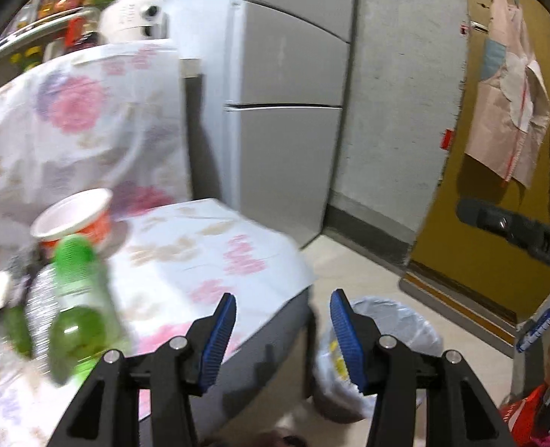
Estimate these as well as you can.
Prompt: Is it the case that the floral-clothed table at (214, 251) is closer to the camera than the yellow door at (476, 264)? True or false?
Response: true

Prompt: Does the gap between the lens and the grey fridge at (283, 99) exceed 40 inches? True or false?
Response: false

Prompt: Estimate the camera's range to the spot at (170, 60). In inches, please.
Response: approx. 13.4 inches

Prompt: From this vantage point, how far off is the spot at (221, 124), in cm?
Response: approx. 52.7 centimeters

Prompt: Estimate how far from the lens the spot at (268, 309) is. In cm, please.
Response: approx. 21.4 centimeters

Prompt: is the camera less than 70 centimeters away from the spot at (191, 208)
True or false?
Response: true

